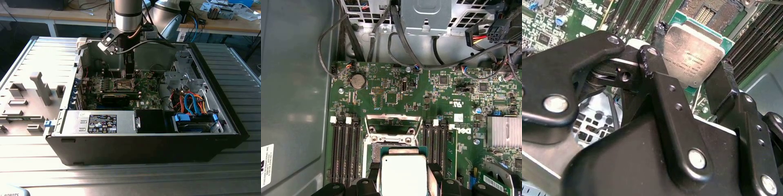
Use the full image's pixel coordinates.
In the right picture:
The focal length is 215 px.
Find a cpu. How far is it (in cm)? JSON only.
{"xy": [691, 58], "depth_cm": 13.9}
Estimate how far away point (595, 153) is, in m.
0.058
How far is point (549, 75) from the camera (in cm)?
7.0
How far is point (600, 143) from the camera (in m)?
0.063
